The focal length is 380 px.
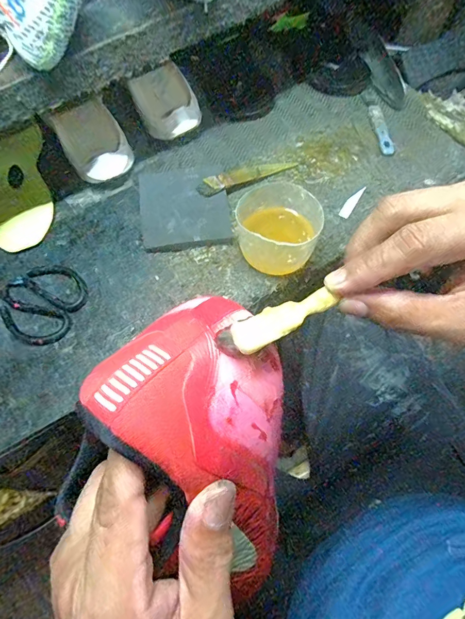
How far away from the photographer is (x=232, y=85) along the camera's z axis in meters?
0.59

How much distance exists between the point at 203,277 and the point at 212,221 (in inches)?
3.04

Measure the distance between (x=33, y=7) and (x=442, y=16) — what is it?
0.56m

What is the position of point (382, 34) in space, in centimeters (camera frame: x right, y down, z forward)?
(22.9, -41.8, 57.5)

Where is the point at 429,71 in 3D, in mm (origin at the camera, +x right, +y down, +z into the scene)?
(315, -380, 604)

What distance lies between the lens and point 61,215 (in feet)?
1.78

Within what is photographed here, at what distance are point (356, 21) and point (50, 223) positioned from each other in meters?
0.55

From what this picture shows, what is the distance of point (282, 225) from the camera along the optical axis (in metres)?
0.47

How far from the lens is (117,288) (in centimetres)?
49.1

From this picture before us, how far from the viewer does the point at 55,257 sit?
50.8 centimetres

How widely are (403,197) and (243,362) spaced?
0.12 meters

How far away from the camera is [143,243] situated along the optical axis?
19.98 inches

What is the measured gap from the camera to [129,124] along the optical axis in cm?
56.9

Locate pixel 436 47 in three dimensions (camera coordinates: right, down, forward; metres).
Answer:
(0.310, -0.397, 0.573)

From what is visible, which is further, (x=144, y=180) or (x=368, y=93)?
(x=368, y=93)

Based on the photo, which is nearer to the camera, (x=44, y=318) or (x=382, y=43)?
(x=44, y=318)

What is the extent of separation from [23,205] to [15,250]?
8.1 centimetres

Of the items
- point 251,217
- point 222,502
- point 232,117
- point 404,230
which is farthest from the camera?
point 232,117

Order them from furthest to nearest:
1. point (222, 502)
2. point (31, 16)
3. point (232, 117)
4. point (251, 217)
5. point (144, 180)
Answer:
1. point (232, 117)
2. point (144, 180)
3. point (251, 217)
4. point (31, 16)
5. point (222, 502)

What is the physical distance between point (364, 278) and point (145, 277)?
35.4cm

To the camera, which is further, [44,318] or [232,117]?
[232,117]

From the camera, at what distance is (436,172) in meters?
0.53

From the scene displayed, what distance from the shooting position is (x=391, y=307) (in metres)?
0.20
